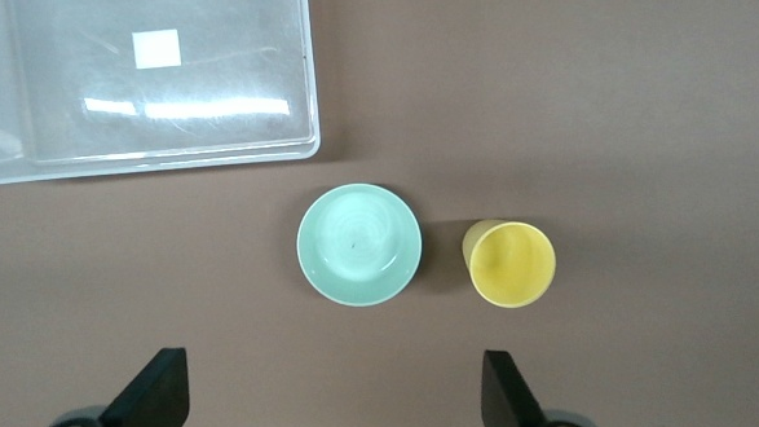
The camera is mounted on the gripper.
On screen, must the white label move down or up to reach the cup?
down
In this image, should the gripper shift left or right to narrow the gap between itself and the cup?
right
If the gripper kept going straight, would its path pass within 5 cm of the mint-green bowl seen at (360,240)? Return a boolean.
True
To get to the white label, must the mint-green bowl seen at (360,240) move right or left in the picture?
left
